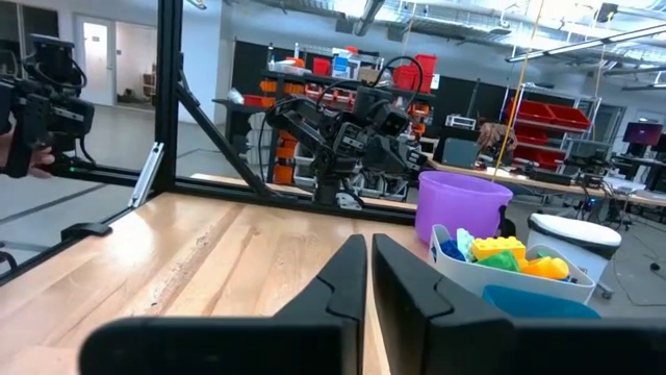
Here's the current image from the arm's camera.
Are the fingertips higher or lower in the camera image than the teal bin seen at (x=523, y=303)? higher
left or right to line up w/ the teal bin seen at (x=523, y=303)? right
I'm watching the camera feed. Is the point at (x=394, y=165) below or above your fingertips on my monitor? above
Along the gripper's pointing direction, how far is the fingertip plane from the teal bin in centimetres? 23.9
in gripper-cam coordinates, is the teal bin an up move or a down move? down
